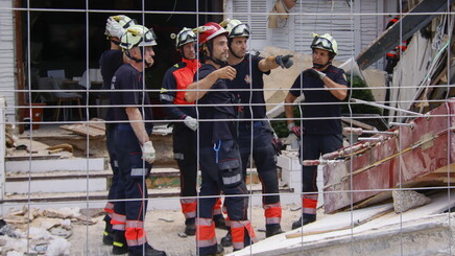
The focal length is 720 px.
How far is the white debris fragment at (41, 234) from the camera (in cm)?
669.5
